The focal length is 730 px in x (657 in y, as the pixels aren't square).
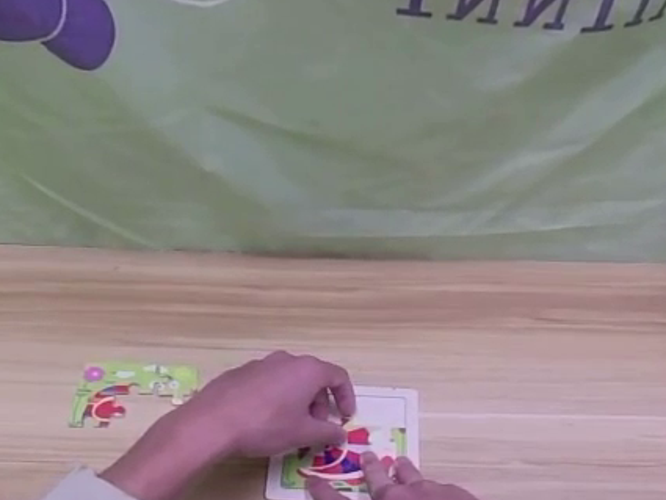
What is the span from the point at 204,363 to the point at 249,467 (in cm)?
10.6

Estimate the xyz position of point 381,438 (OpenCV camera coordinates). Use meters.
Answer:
(0.037, 0.157, 0.535)

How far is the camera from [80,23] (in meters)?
0.497

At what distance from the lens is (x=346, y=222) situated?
2.110ft

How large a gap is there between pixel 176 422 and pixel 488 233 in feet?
1.141

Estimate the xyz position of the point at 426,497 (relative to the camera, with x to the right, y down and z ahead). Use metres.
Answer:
(0.056, 0.162, 0.416)

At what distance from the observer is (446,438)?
1.762ft

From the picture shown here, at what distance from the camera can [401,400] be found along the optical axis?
55.8 cm

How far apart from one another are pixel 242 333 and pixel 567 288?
0.298 metres

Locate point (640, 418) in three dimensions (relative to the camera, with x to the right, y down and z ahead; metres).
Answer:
(0.243, 0.146, 0.558)

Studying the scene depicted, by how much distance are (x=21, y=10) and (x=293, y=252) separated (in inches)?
11.73

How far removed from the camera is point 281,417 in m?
0.444

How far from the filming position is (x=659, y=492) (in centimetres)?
50.8

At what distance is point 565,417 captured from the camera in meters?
0.558

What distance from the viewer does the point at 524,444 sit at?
1.756 feet

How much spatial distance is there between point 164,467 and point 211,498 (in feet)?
0.384

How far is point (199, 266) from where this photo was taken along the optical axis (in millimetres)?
661

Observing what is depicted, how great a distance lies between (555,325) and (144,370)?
35.2 cm
